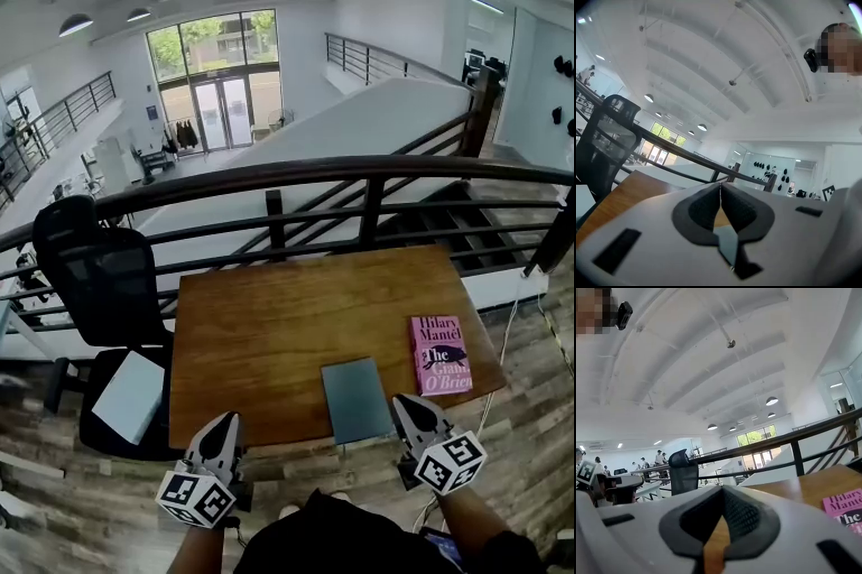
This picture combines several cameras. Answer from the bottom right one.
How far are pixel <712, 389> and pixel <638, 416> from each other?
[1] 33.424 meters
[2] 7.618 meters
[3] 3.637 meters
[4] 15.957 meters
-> 3
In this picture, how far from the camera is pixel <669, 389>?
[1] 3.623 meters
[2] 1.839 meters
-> 1
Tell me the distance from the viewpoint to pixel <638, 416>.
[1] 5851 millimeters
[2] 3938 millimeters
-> 2
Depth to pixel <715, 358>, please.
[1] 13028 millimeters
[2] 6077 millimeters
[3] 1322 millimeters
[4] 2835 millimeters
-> 4
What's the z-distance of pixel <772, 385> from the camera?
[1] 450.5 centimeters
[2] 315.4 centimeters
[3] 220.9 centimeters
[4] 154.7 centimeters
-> 1
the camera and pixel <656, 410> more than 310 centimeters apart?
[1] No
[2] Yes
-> 2
